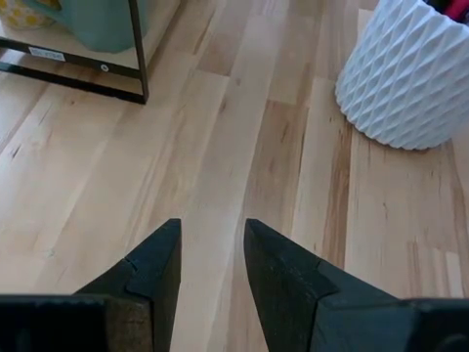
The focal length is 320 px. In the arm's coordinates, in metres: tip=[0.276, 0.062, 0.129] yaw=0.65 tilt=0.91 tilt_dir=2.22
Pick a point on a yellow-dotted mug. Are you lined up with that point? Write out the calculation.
Yellow-dotted mug: pixel (21, 18)
Where the gripper would land if lowered straight down: (203, 307)
Error right in the image ≈ -0.166 m
Error up in the image ≈ 0.241 m
Image right, in the arm's axes = (cos(yaw), sin(yaw)) = (cos(0.65), sin(0.65)) = (0.796, 0.605)
Image up, in the arm's axes = (-sin(yaw), cos(yaw)) = (-0.605, 0.796)
Move = error right · image right + error up · image up = -0.166 · (0.796, 0.605) + 0.241 · (-0.605, 0.796) = (-0.278, 0.091) m
Target = tip + move = (0.276, 0.062) + (-0.278, 0.091) = (-0.002, 0.153) m
Length of the move = √((-0.278)² + 0.091²) = 0.293 m
Lined up (within 0.02 m)? 0.293 ≥ 0.02, so no
